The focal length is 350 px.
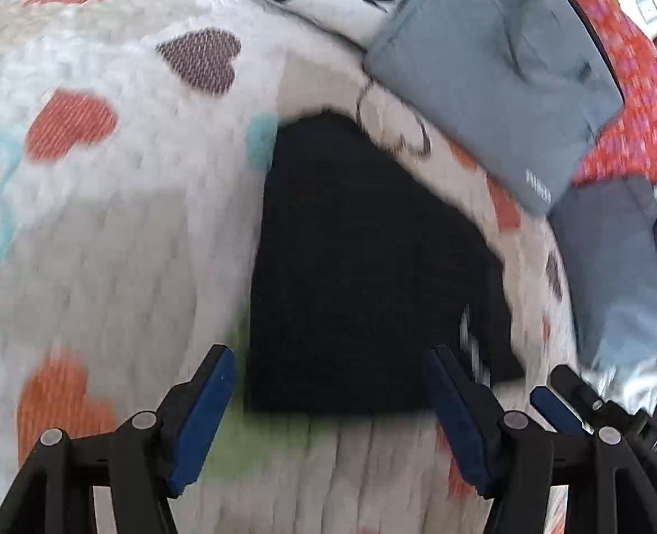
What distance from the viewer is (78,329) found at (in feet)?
0.443

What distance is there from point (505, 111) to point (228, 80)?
33.8 cm

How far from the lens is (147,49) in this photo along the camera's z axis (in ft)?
0.664

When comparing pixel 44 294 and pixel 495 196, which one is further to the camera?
pixel 495 196

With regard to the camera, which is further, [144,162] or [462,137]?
[462,137]

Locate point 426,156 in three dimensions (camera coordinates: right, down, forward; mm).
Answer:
(106, -119, 348)

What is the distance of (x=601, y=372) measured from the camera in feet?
1.415

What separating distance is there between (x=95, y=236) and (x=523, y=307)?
17.23 inches

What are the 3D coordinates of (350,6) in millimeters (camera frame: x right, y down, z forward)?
(23, -271, 284)

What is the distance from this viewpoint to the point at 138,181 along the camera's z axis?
17.9 centimetres

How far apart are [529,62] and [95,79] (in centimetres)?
46.1

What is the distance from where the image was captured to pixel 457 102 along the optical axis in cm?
36.0

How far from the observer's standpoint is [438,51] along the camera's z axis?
0.319 meters

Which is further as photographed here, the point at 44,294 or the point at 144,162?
the point at 144,162

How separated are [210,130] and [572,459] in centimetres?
25.8

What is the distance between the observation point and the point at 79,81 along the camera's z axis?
16.5 centimetres

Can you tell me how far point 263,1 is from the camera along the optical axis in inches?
11.21
